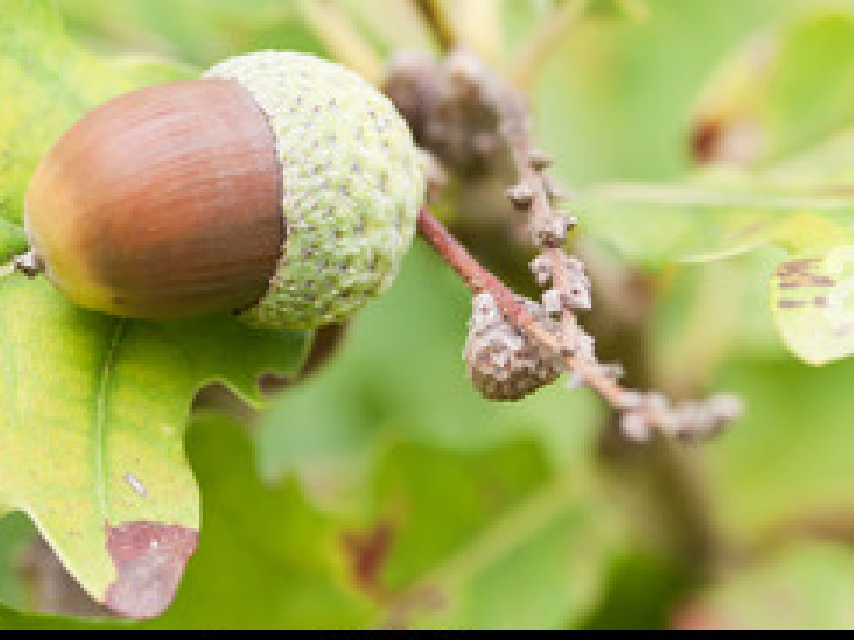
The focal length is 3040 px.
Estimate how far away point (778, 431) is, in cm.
27.6
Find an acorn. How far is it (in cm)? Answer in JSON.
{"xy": [232, 197], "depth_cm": 18.9}
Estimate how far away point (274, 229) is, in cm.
19.1
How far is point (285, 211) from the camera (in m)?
0.191
